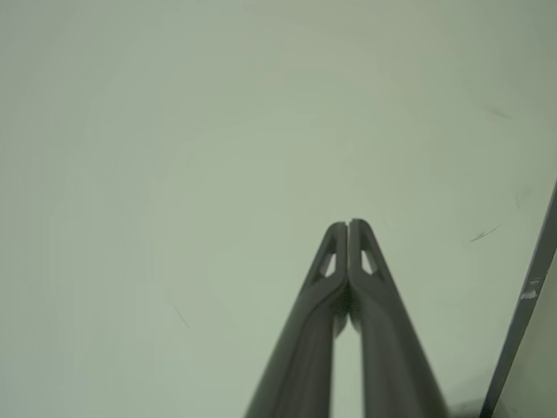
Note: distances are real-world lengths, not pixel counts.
The straight-line distance between the spot at pixel (531,249) and the spot at pixel (294,152) is 532 millimetres.
From the lens, the spot at pixel (500,270) is about 685 millimetres away.
Between the spot at pixel (306,200) and the spot at pixel (474,375), the object deeper in the scene is the spot at pixel (474,375).
Seen from the camera, the spot at pixel (531,249) lies at a depth of 650 millimetres.
Measured in 3D, the distance from the spot at pixel (306,200) to the spot at pixel (140,208) is 265 millimetres.
